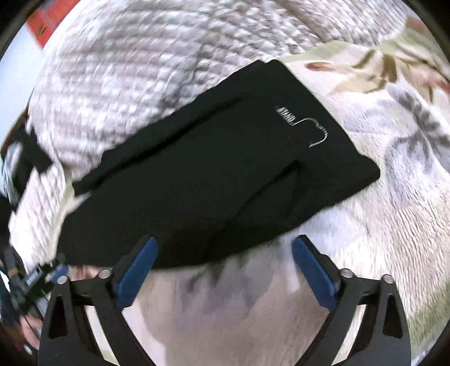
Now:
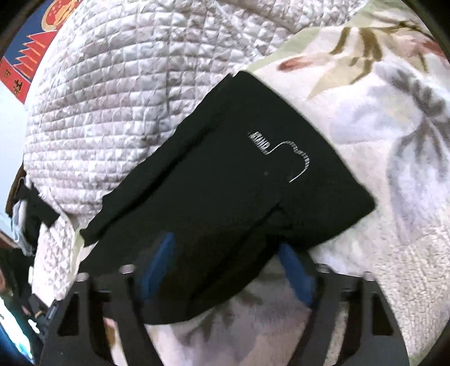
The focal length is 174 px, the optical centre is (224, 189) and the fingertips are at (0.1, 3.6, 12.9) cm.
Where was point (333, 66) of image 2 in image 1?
[353, 76]
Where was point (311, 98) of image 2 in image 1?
[331, 95]
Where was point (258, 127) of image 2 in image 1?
[285, 105]
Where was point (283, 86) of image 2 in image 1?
[309, 80]
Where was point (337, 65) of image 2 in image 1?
[356, 77]
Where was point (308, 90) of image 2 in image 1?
[330, 89]
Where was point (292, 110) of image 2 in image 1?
[315, 99]
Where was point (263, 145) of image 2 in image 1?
[289, 118]
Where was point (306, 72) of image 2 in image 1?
[329, 75]
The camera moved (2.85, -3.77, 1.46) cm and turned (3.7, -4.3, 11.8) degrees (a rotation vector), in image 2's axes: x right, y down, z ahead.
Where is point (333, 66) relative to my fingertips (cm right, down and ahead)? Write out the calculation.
Same point in image 1: (353, 76)
Lens distortion: too large to triangulate
Estimated depth ≈ 14.1 cm
Right of the camera ≈ 13.6 cm
Down from the camera ≈ -15.2 cm
Offset = (right, down, depth) − fingertips = (13.6, -15.2, 14.1) − (0.1, 3.6, 12.9) = (13.5, -18.8, 1.2) cm
Between the fingers? no
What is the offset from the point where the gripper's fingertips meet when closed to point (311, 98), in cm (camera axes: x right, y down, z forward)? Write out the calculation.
Same point in image 1: (331, 95)
Lens distortion: too large to triangulate
Estimated depth ≈ 13.9 cm
Right of the camera ≈ 8.7 cm
Down from the camera ≈ -8.9 cm
Offset = (right, down, depth) − fingertips = (8.7, -8.9, 13.9) − (0.1, 3.6, 12.9) = (8.6, -12.5, 1.0) cm
Between the fingers? no
